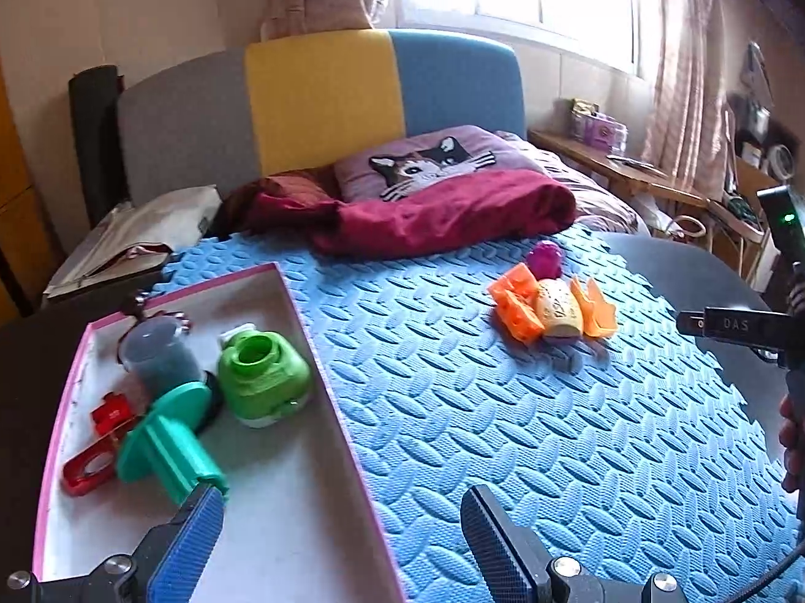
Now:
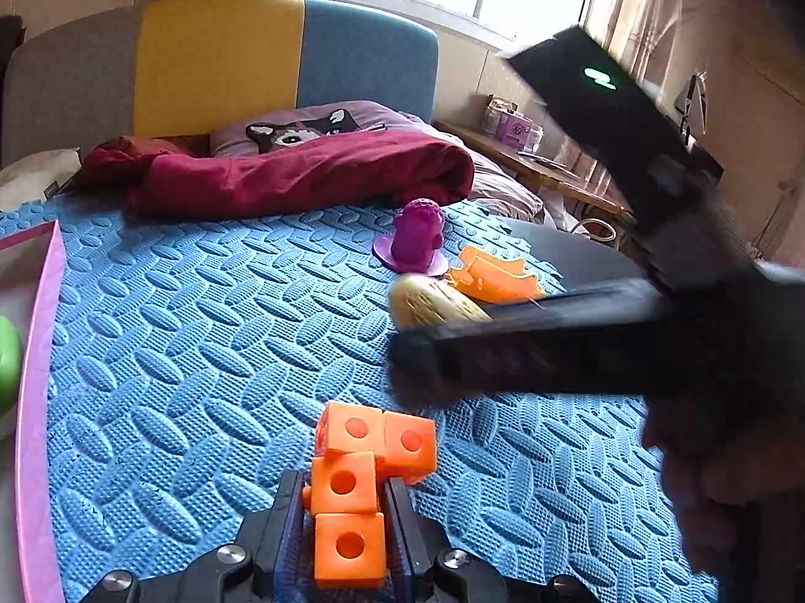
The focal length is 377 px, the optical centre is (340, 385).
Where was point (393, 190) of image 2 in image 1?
[519, 227]
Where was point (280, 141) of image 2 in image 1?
[403, 172]
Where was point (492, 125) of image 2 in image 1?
[579, 129]
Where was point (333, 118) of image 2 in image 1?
[444, 146]
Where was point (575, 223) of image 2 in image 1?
[668, 221]
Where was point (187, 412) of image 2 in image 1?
[421, 394]
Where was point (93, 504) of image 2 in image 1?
[370, 450]
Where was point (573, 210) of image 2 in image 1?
[664, 208]
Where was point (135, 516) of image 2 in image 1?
[401, 454]
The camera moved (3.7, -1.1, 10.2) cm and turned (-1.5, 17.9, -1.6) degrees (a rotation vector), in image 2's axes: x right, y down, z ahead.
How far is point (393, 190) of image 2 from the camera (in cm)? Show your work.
Same point in image 1: (519, 227)
Lens distortion: too large to triangulate
Depth by eye ≈ 29.6 cm
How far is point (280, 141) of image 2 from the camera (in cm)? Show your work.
Same point in image 1: (403, 172)
Lens distortion: too large to triangulate
Depth by eye ≈ 56.9 cm
